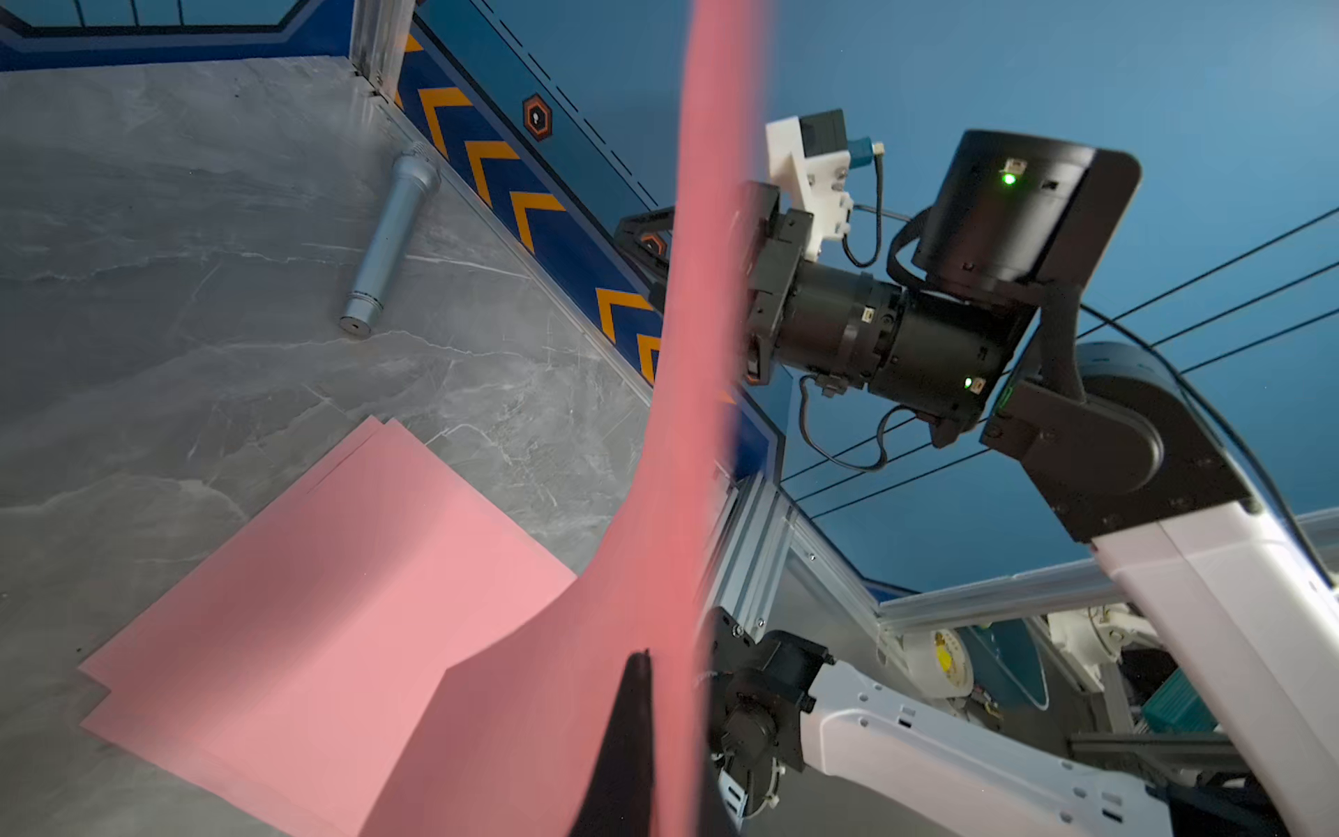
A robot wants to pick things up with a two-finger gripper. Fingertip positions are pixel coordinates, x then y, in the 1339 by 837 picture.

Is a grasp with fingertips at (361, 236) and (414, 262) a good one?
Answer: Yes

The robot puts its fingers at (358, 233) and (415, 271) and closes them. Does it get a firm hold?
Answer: Yes

